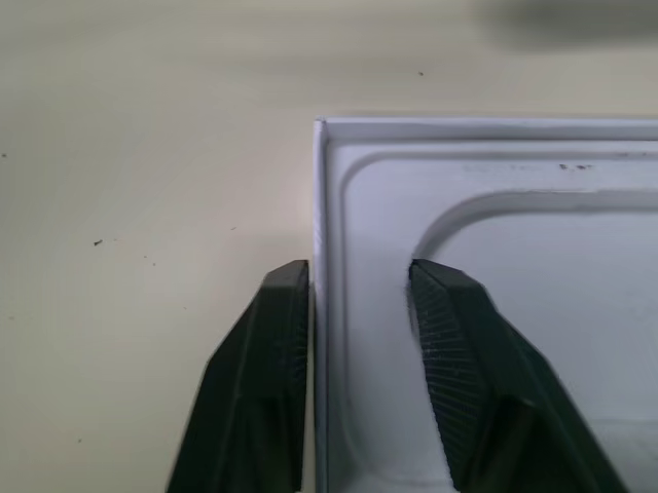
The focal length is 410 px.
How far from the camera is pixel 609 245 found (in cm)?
11.1

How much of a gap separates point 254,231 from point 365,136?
4.1 centimetres

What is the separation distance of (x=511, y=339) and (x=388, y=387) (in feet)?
0.112

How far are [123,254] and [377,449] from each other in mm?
85

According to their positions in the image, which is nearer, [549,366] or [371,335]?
[549,366]

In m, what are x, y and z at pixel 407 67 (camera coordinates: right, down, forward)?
(0.030, -0.064, 0.144)

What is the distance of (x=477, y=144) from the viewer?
4.51 inches

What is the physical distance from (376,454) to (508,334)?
0.041 m

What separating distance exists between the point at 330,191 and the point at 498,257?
0.049m

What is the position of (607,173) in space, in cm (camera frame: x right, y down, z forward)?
(8.0, -2.1, 11.3)

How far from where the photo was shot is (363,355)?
93 mm

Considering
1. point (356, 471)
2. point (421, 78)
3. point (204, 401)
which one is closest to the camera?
point (204, 401)

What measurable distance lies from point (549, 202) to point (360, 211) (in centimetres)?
5.4

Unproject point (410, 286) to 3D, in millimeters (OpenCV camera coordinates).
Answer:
(21, 10, 100)

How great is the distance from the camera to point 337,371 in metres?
0.091

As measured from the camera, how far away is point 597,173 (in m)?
0.113

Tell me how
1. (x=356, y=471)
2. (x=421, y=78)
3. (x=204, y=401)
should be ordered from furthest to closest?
(x=421, y=78)
(x=356, y=471)
(x=204, y=401)

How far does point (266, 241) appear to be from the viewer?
0.380 feet

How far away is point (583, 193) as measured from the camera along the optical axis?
11.1 cm

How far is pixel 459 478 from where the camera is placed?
68 millimetres

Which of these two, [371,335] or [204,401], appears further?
[371,335]

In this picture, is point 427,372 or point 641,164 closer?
point 427,372

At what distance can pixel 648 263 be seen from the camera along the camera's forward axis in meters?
0.110
